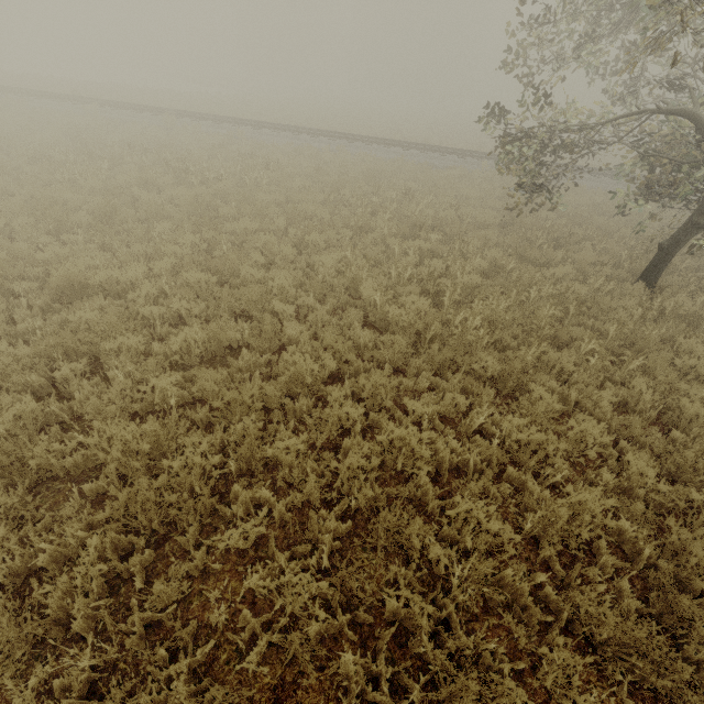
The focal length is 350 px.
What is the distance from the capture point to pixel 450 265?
28.0 ft

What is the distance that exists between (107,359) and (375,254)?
6.32 meters

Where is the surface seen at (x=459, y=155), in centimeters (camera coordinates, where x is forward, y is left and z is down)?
(2033, -619, -1134)

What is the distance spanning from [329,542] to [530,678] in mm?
2095

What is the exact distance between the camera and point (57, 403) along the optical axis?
4.54 metres

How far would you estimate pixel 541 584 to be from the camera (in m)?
3.72

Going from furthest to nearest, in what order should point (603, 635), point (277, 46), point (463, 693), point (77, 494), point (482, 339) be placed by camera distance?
1. point (277, 46)
2. point (482, 339)
3. point (77, 494)
4. point (603, 635)
5. point (463, 693)

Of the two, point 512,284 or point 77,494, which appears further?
point 512,284

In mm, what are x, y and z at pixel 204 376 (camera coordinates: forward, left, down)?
(5070, 2131, 357)

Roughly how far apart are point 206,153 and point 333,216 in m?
7.39

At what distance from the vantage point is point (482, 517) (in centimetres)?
370

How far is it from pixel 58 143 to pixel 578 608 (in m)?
21.5

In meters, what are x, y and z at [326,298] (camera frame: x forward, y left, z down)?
(7.74, 0.57, -1.17)

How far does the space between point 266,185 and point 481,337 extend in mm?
10894

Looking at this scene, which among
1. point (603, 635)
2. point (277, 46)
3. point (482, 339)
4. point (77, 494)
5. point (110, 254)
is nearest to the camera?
point (603, 635)

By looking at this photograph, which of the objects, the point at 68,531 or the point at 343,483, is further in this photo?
the point at 343,483

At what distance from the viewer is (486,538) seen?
374cm

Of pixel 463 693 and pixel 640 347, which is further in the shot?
pixel 640 347

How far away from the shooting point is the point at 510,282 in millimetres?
8648
